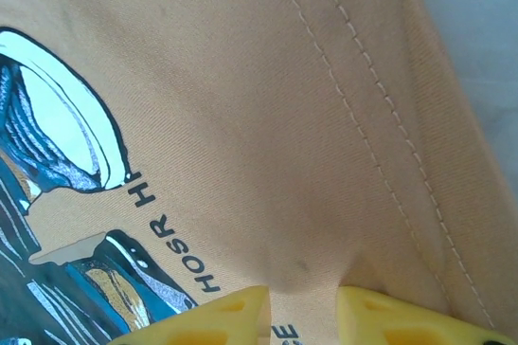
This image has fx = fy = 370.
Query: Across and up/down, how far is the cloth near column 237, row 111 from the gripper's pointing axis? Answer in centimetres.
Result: 1.5cm to the left / 4.8cm up
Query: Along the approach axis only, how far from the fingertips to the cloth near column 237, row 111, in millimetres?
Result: 8mm
